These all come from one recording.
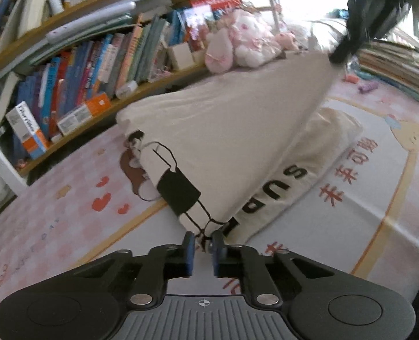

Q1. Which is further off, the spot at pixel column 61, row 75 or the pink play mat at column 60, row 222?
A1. the spot at pixel column 61, row 75

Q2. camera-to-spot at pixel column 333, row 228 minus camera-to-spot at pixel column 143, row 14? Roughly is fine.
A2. -0.35 m

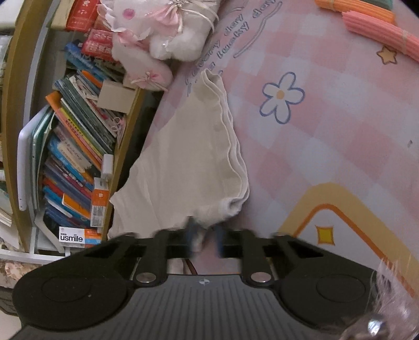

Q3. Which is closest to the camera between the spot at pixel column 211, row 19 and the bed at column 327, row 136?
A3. the bed at column 327, row 136

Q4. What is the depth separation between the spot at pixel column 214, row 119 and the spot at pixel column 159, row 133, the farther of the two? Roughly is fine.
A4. 0.12 m

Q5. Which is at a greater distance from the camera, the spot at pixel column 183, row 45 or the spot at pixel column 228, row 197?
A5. the spot at pixel column 183, row 45

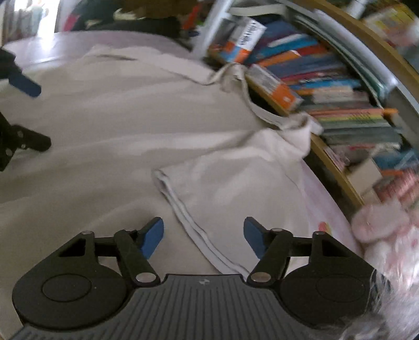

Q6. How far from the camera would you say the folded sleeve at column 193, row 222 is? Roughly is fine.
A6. 0.20 m

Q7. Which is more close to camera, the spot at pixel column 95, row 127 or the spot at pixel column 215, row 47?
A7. the spot at pixel column 95, row 127

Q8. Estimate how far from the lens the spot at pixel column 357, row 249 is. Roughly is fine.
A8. 0.28 m

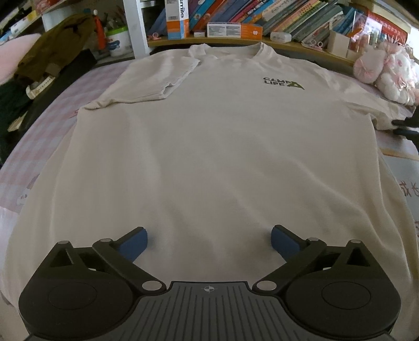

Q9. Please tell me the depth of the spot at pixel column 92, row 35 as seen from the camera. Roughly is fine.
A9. 0.37 m

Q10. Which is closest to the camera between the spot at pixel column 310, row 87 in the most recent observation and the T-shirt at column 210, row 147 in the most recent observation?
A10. the T-shirt at column 210, row 147 in the most recent observation

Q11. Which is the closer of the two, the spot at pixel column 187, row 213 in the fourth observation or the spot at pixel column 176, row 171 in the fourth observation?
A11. the spot at pixel column 187, row 213 in the fourth observation

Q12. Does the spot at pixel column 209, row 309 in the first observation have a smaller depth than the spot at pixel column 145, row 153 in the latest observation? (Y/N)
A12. Y

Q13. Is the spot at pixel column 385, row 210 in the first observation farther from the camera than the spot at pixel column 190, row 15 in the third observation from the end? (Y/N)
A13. N

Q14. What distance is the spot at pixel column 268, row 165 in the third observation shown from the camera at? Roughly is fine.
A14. 0.32 m

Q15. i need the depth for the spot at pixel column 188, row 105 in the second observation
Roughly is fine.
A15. 0.25 m

